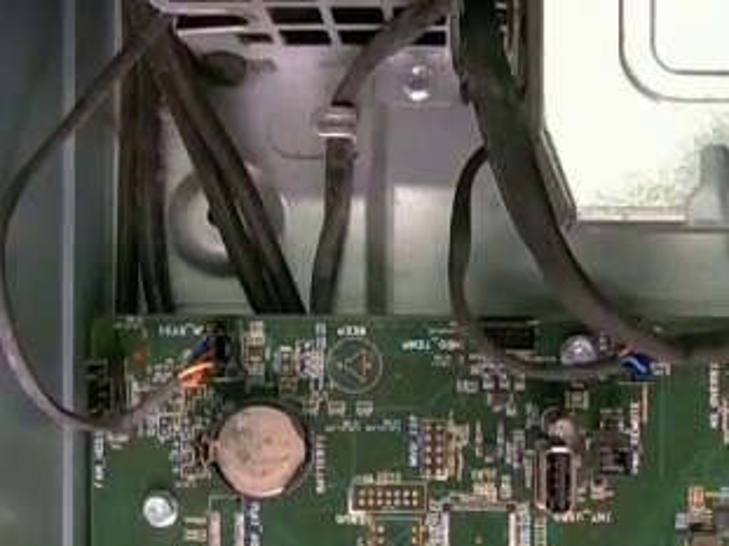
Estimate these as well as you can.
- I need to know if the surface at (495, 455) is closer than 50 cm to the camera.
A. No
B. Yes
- B
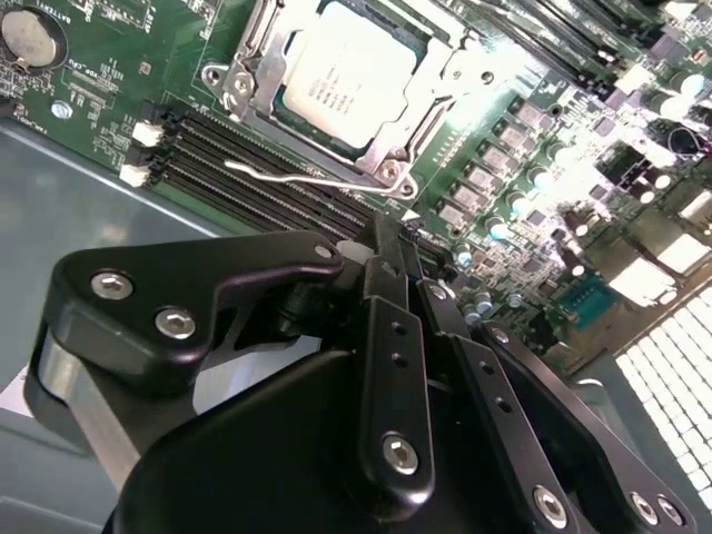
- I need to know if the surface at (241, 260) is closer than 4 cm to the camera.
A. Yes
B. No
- B
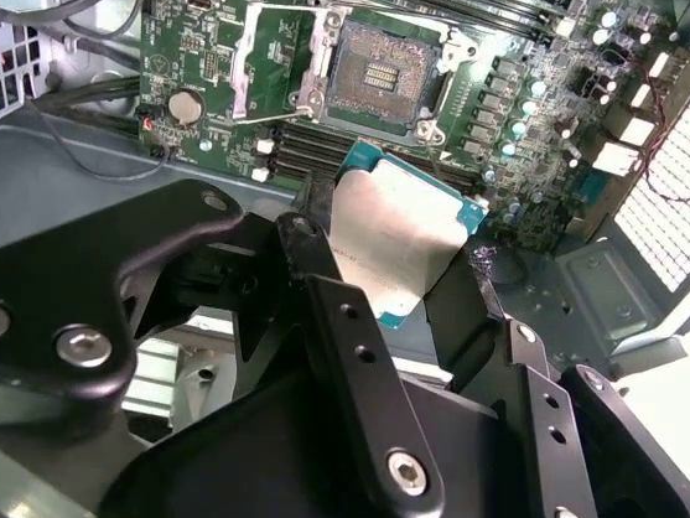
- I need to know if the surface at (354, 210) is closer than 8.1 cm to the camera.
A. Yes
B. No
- B
